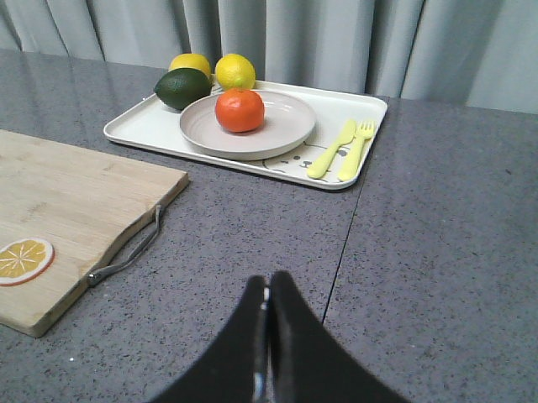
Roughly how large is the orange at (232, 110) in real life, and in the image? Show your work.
True size ≈ 6.9 cm
Edges: (215, 110), (264, 110)
Size in the image = 264 - 215 = 49 px
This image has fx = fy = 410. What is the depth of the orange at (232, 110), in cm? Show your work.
Depth = focal length × true size / size in the image = 410 × 6.9 / 49 = 57.7 cm
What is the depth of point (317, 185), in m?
0.495
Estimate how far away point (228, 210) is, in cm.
47.4
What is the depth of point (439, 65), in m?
0.674
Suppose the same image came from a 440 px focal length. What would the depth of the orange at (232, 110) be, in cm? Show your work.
Depth = focal length × true size / size in the image = 440 × 6.9 / 49 = 62.0 cm
